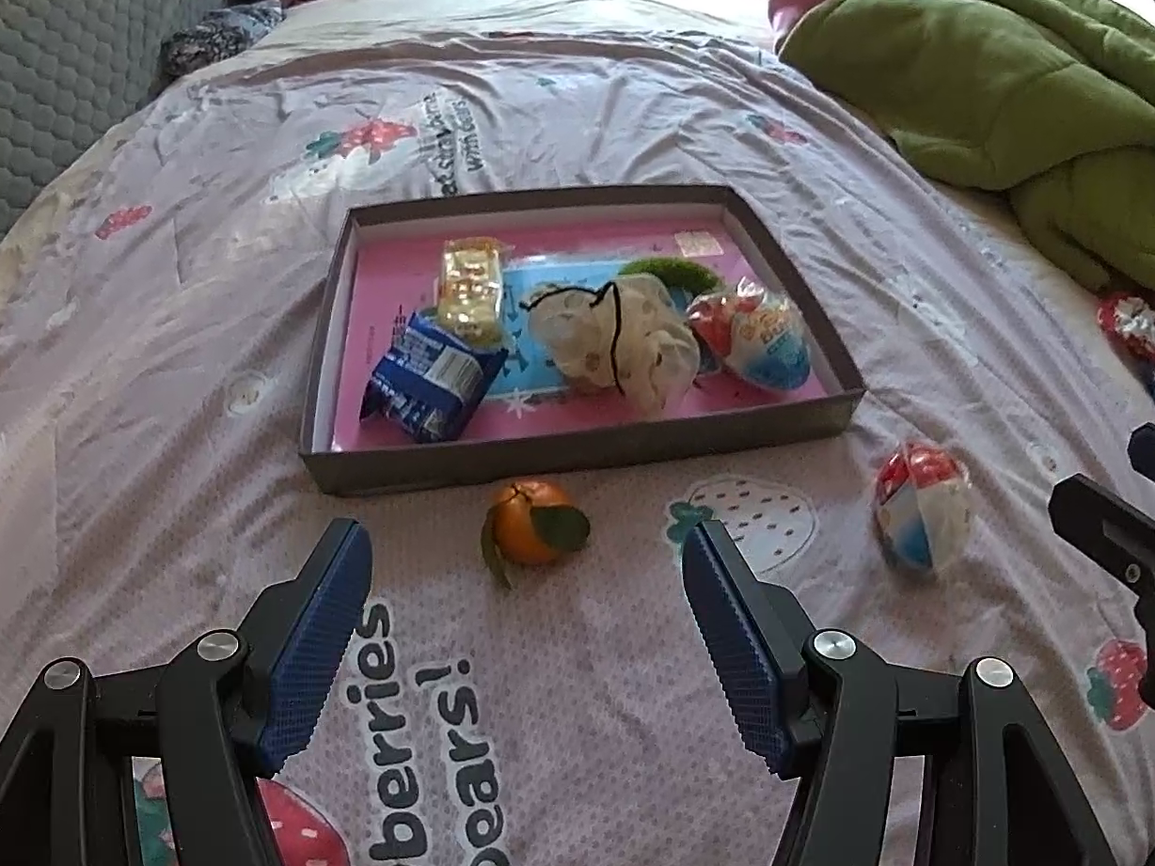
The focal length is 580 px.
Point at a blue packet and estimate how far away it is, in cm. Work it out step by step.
Location: (429, 384)
Edge pixels: (380, 359), (477, 404)
Span in the image = √((477 - 380)² + (404 - 359)²) = 107 px
True span ≈ 5.7 cm
Depth = focal length · true span / span in the image = 580 · 5.7 / 107 = 30.9 cm
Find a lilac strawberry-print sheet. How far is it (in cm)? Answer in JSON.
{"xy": [523, 770], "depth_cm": 18.2}
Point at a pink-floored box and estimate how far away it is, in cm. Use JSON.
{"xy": [565, 235], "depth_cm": 42.1}
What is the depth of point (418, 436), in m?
0.282
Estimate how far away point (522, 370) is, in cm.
33.0
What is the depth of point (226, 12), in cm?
105.2
